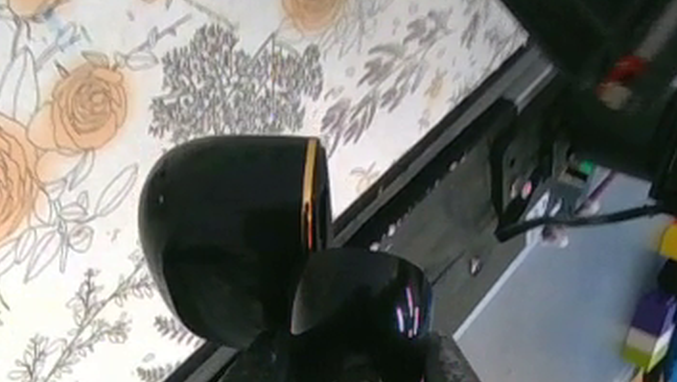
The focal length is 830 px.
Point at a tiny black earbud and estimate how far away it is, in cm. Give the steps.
Location: (359, 321)
Edge pixels: (294, 334), (425, 349)
Span in the image = √((425 - 294)² + (349 - 334)²) = 132 px
Physical span ≈ 2.0 cm
Distance = focal length × physical span / span in the image = 830 × 2.0 / 132 = 12.6 cm
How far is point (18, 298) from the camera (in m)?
0.248
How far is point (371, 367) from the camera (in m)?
0.124
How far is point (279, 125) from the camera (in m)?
0.318
